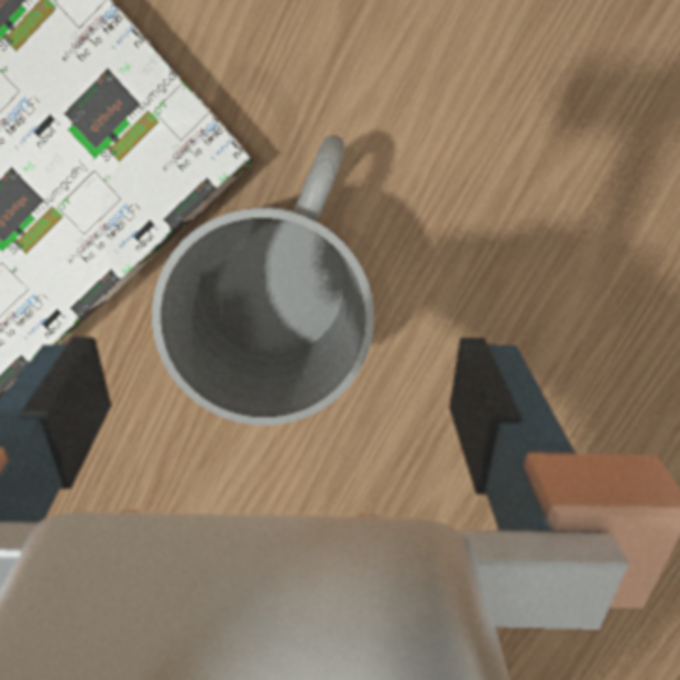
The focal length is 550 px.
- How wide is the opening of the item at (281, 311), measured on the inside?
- 78mm
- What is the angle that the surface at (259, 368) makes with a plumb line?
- 2 deg
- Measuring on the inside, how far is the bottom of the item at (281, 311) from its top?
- 81mm
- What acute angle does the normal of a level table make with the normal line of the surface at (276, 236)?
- 0 deg
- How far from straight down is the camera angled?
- 16 deg
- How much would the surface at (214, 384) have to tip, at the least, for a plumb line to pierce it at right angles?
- 90 deg
